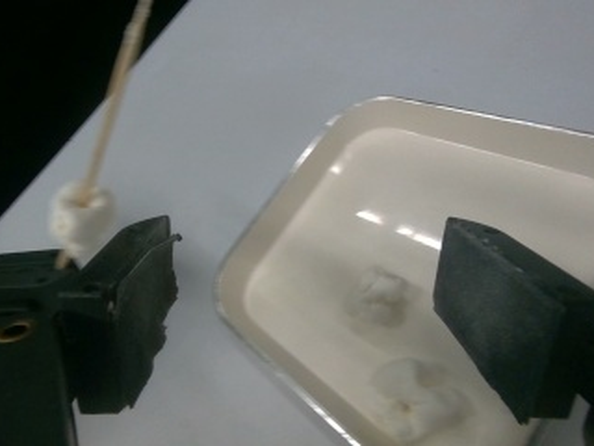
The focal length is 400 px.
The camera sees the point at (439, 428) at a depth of 0.154 metres.
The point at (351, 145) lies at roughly 0.243 metres from the camera.
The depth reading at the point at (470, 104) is 0.225 metres.
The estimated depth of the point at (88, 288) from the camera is 0.065 metres.
